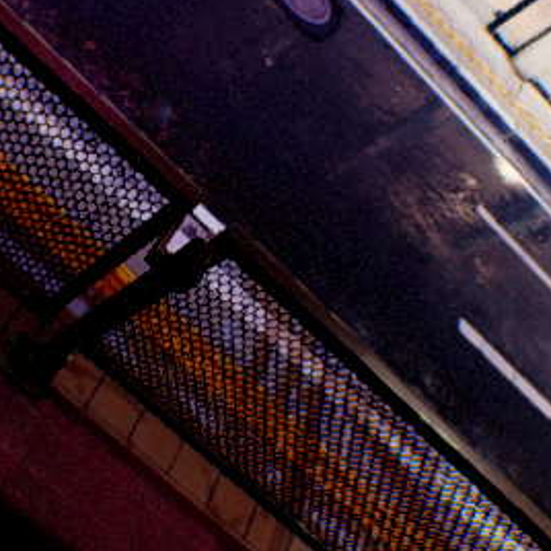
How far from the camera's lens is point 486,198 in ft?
30.7

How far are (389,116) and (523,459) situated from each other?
13.8ft

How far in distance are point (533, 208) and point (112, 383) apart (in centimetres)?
793

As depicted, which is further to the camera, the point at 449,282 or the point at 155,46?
the point at 449,282

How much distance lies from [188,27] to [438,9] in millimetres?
5633

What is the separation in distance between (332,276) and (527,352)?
3215 millimetres

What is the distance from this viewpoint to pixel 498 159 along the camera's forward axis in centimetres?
1017

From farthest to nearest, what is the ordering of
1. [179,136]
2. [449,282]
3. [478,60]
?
[478,60]
[449,282]
[179,136]

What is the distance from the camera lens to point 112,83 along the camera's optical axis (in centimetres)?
544

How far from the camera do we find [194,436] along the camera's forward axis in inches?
121

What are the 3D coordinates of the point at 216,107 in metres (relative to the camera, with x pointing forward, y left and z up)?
(6.26, 0.60, 1.65)

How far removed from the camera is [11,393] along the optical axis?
2.72 meters

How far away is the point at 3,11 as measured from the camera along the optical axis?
5.96 feet

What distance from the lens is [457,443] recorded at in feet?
8.25

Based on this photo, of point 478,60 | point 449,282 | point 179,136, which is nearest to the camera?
point 179,136

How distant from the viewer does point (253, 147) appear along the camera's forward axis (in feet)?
21.1

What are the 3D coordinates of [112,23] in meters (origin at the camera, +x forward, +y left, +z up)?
(5.71, 1.52, 2.33)

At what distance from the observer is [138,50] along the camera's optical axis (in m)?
5.82

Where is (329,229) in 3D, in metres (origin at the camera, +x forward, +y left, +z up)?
(6.74, -0.51, 0.50)

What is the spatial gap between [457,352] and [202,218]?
336cm

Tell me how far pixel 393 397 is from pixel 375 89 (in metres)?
6.80
